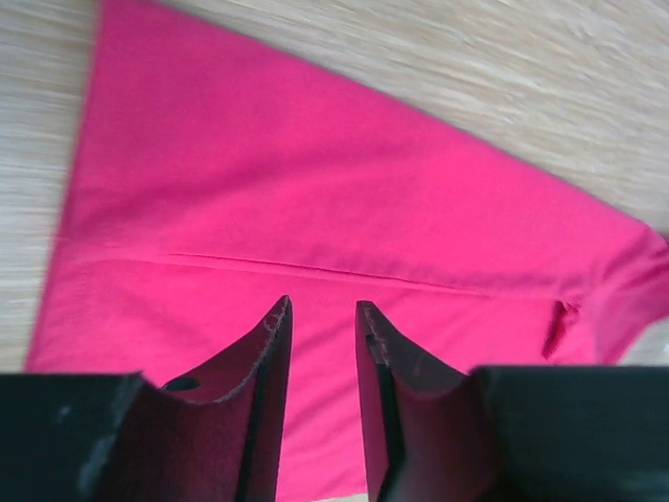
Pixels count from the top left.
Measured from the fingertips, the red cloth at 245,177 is 3.6 in away.
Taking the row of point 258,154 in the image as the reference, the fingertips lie below it.
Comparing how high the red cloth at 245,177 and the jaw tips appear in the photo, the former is higher.
